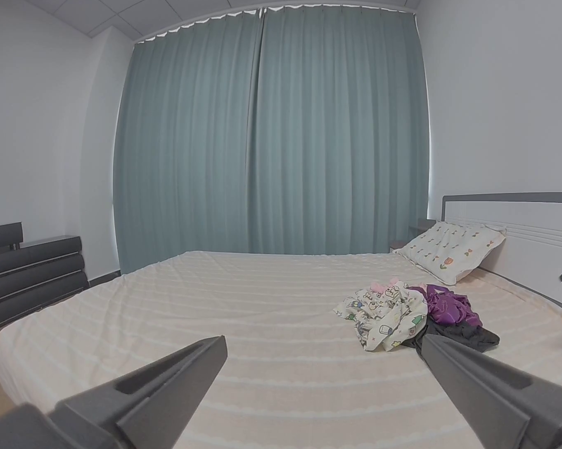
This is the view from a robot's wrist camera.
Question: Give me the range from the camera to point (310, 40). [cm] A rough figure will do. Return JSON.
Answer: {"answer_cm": 170}

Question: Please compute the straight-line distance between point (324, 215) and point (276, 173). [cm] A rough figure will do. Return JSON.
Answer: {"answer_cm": 56}

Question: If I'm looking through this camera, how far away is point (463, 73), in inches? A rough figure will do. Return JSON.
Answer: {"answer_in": 37}

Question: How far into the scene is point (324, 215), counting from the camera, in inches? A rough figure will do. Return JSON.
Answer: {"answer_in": 72}

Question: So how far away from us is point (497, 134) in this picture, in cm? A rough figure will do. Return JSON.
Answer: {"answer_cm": 73}

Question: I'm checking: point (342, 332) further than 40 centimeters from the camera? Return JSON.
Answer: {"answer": true}

